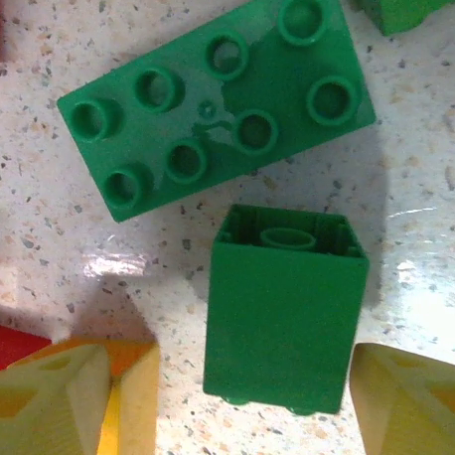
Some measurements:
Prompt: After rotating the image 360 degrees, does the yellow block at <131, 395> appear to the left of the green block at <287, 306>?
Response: Yes

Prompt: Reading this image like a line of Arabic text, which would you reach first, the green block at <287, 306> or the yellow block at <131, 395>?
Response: The green block

